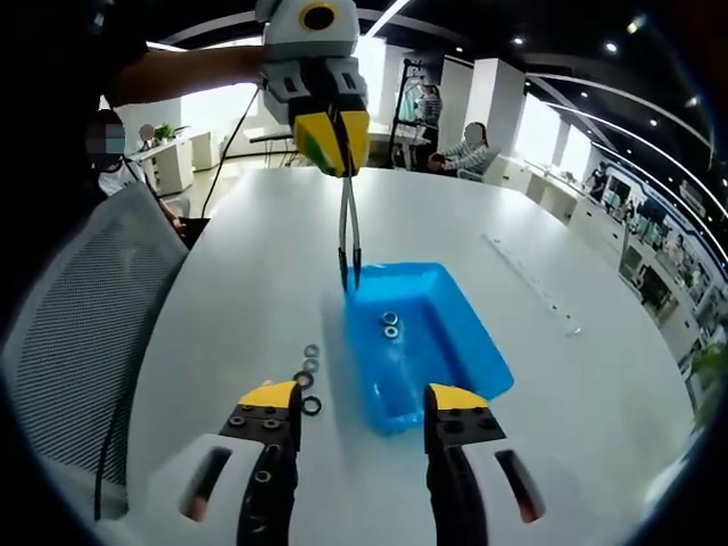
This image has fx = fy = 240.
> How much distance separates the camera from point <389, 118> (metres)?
3.297 metres
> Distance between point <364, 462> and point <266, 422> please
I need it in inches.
5.0 inches
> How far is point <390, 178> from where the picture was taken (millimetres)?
716 millimetres
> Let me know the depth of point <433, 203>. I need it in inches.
22.9 inches
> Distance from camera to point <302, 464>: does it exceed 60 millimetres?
Yes
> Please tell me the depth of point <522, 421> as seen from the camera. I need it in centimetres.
17.5 centimetres
